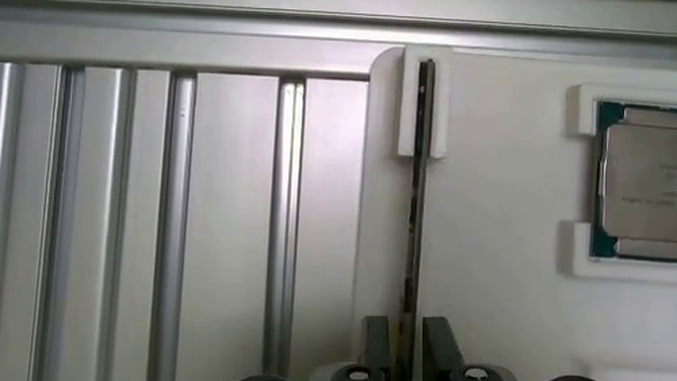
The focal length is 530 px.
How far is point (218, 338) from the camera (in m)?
0.185
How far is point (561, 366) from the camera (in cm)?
17.9
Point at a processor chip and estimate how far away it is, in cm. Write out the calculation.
Position in the image: (661, 167)
Endpoints: (657, 259), (665, 109)
Size in pixels = sqrt((665 - 657)**2 + (259 - 109)**2) = 150 px
Actual size ~ 5.0 cm
Distance from the camera = focal length * actual size / size in pixels = 530 * 5.0 / 150 = 17.7 cm
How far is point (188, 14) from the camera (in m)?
0.197
